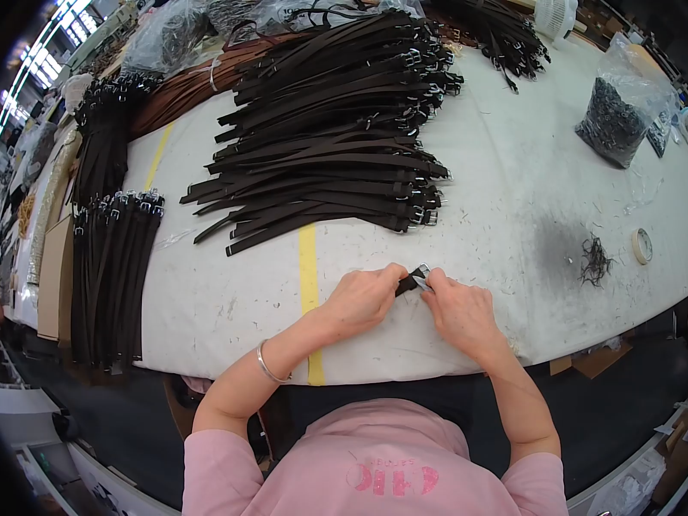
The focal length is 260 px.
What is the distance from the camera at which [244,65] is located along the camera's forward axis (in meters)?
0.421

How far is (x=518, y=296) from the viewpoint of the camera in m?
0.327

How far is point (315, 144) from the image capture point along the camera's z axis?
36.5 centimetres

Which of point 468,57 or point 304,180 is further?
point 468,57

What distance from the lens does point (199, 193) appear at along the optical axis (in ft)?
1.331

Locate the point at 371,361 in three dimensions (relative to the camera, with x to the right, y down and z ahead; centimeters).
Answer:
(3.4, 13.5, 32.4)

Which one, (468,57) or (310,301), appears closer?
(310,301)

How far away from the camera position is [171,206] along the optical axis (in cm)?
40.7

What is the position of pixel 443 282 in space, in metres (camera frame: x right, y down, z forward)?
(0.114, 0.028, 0.288)

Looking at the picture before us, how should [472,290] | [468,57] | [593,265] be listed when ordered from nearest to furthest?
[472,290], [593,265], [468,57]

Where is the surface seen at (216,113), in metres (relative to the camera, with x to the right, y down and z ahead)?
(-0.279, -0.305, 0.454)

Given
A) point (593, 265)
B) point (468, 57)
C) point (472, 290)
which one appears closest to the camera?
point (472, 290)

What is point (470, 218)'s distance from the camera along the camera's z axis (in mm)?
360

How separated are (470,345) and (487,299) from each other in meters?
0.062

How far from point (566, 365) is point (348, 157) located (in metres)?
1.188

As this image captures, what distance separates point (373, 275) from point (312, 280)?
4.05 inches

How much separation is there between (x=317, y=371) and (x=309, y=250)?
16.5 centimetres

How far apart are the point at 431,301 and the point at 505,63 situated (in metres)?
0.613

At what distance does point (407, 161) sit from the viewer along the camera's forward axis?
1.123 feet

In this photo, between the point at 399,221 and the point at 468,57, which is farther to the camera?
the point at 468,57

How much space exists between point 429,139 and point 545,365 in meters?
1.006

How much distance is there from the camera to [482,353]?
0.818ft

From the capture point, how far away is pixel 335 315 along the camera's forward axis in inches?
10.98
